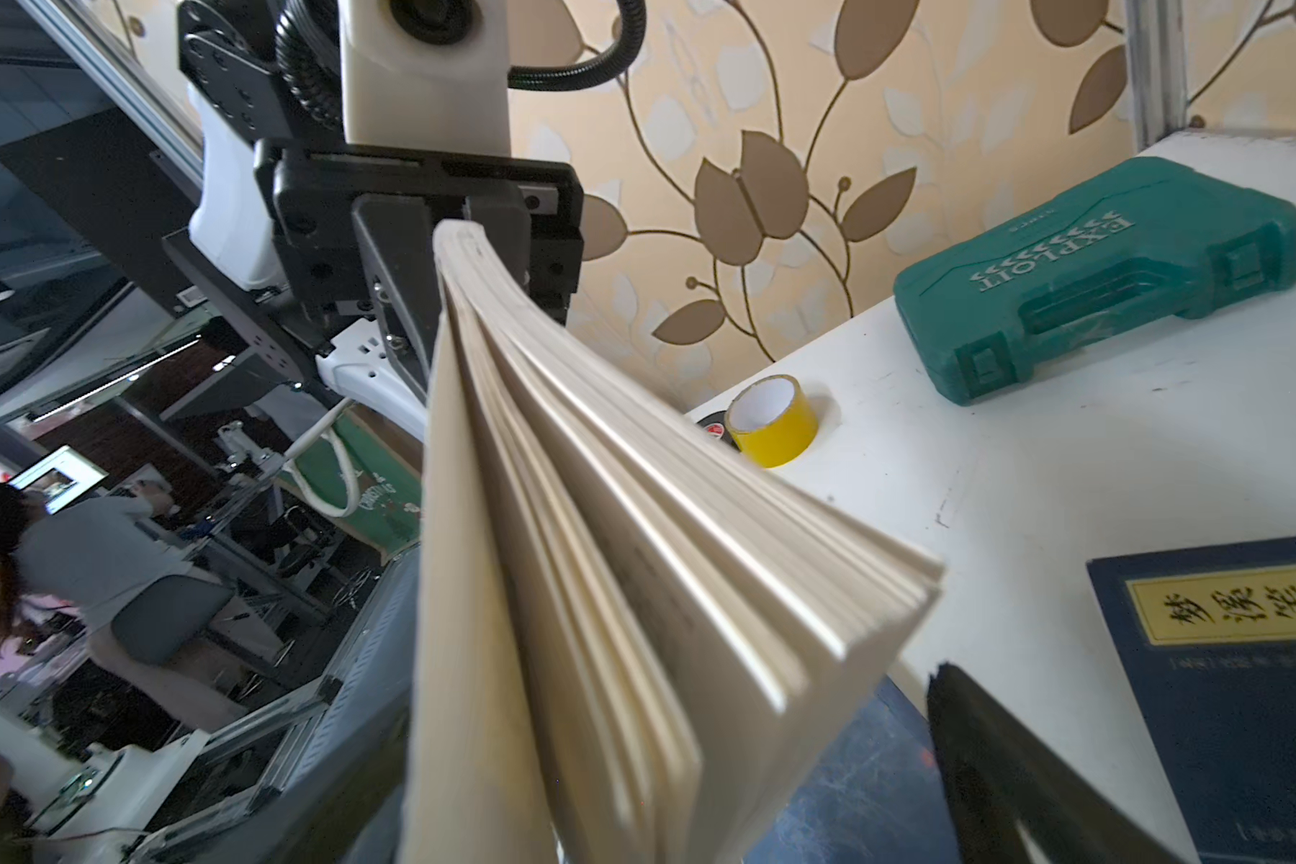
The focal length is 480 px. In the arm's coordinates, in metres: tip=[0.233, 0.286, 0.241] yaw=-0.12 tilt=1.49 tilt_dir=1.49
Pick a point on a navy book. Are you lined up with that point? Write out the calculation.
Navy book: pixel (1232, 622)
Spot straight below the gripper: below the picture
Error right in the picture ≈ 0.174 m
Error up in the picture ≈ 0.095 m
Picture right, in the arm's axes = (cos(yaw), sin(yaw)) = (cos(-0.12), sin(-0.12)) = (0.993, -0.120)
Picture up, in the arm's axes = (-sin(yaw), cos(yaw)) = (0.120, 0.993)
Move = error right * picture right + error up * picture up = 0.174 * (0.993, -0.120) + 0.095 * (0.120, 0.993) = (0.184, 0.073) m
Goal = tip + move = (0.233, 0.286) + (0.184, 0.073) = (0.417, 0.359) m
Length of the move = sqrt(0.184^2 + 0.073^2) = 0.198 m
Lined up (within 0.02 m)? 0.198 >= 0.02, so no
